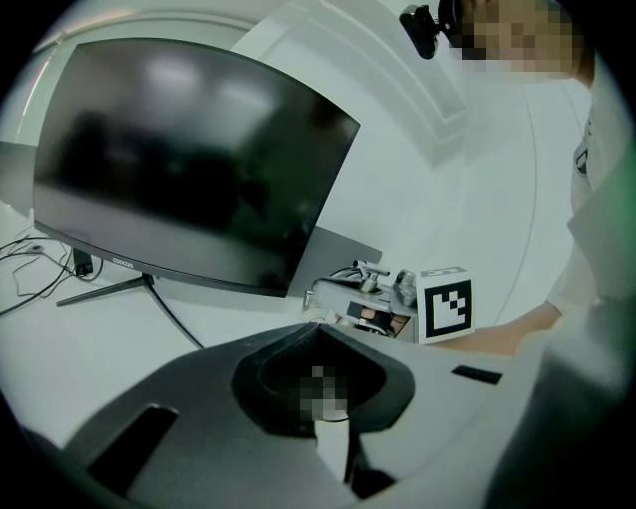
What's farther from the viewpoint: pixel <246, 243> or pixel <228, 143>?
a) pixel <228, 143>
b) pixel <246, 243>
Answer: b
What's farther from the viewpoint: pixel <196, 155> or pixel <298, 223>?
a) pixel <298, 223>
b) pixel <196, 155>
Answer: a
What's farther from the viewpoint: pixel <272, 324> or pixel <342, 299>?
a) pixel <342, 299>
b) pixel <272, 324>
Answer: b
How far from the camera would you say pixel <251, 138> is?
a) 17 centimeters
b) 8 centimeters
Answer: a
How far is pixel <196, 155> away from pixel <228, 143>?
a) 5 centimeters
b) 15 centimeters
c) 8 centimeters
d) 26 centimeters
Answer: a
